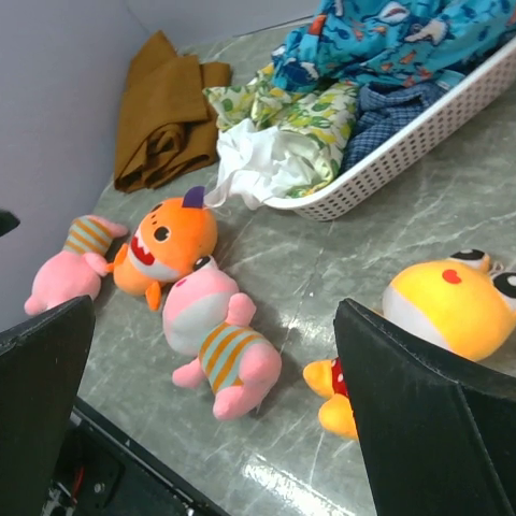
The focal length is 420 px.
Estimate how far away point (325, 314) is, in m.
0.48
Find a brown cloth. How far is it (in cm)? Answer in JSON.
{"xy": [167, 123], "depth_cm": 68.8}
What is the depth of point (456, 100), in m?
0.41
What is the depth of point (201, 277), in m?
0.50
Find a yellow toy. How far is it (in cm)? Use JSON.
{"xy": [460, 303], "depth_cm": 32.8}
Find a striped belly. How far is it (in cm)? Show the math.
Pixel: (226, 344)
Edge pixels: (210, 384), (243, 327)
Apparent size = √((243 − 210)² + (384 − 327)²) = 66 px
Physical size ≈ 7.2 cm
Depth = focal length × physical size / apparent size = 420 × 7.2 / 66 = 45.8 cm
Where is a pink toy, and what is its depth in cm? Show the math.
Pixel: (208, 312)
Edge pixels: (167, 295), (265, 393)
Apparent size = √((265 − 167)² + (393 − 295)²) = 139 px
Physical size ≈ 15.9 cm
Depth = focal length × physical size / apparent size = 420 × 15.9 / 139 = 48.0 cm
